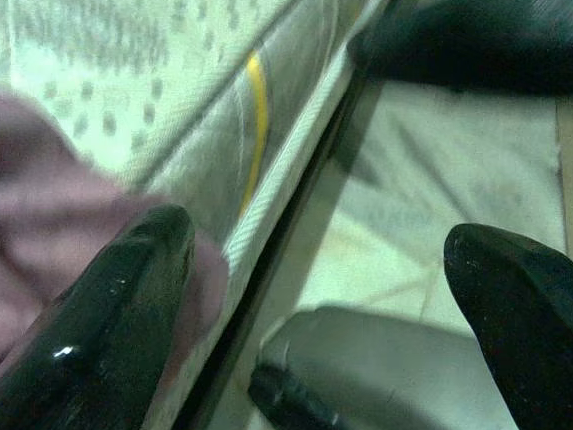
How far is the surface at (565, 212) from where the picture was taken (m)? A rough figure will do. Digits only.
0.81
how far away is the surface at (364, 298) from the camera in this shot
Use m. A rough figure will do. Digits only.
0.67
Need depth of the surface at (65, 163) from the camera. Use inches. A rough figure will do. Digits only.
6
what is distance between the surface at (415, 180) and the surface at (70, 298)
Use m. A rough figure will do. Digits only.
0.83
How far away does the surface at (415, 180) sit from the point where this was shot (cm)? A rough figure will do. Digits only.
83
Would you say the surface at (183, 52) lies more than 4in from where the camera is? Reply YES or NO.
YES.
